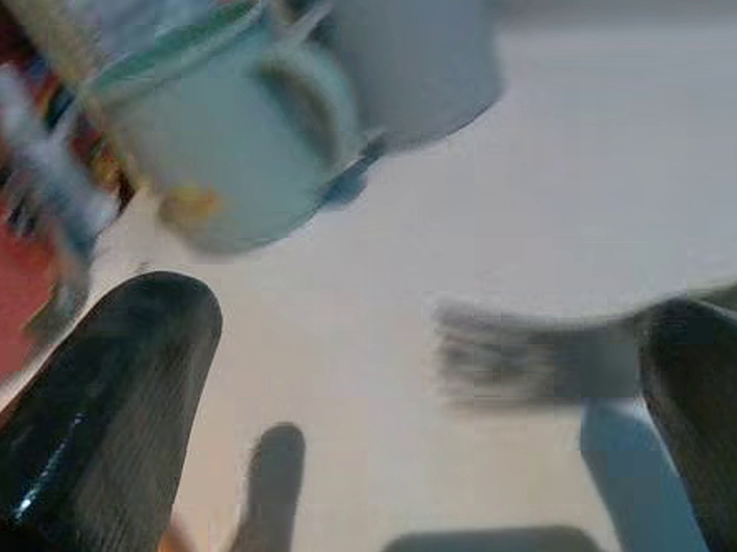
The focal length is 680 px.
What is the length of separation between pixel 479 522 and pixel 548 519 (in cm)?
1.4

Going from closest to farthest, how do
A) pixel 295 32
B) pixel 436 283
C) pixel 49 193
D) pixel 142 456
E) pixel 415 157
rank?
pixel 142 456
pixel 436 283
pixel 295 32
pixel 415 157
pixel 49 193

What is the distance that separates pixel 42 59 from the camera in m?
0.338

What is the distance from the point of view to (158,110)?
0.803 ft

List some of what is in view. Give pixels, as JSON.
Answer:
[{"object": "blurred fork", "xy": [593, 348]}]

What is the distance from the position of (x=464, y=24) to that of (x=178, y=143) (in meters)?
0.126

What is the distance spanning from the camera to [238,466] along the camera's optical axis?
18.5 centimetres

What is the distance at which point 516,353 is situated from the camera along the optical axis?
0.574 feet

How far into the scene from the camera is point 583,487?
13.9 centimetres

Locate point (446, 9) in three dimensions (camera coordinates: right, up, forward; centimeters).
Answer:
(3.1, 10.7, 26.7)

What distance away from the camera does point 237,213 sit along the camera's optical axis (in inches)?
10.75

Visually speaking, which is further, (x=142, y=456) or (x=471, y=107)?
(x=471, y=107)

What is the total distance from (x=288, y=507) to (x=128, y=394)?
0.346 ft

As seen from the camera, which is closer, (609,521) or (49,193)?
(609,521)

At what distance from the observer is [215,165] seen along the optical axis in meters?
0.260

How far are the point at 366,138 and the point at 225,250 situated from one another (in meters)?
0.078

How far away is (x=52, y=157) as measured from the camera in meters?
0.347

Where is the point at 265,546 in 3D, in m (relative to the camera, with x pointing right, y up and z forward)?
(-0.025, -0.064, 0.161)
